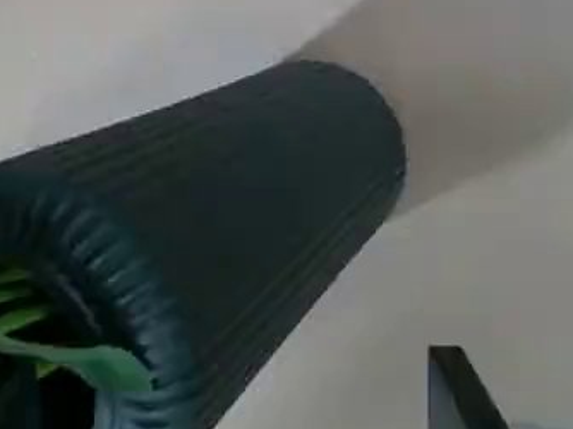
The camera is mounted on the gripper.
the vase at (x=265, y=196) forward separation from the gripper tips along the gripper's axis - 0.04 meters
alignment offset from the gripper's centerline to the vase at (x=265, y=196) - right 0.01 meters and up 0.03 meters
